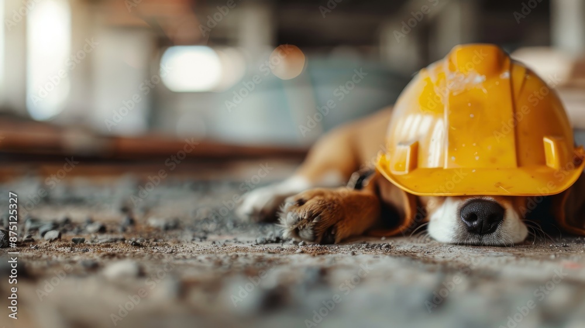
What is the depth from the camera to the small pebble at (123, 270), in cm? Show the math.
Edges: (102, 271), (143, 269)
Real size across the view ≈ 3.4 cm
Size in pixels = √((143 - 102)² + (271 - 269)²) = 41 px
Focal length ≈ 1200 px
Distance from the camera = focal length · real size / size in pixels = 1200 · 3.4 / 41 = 99.5 cm
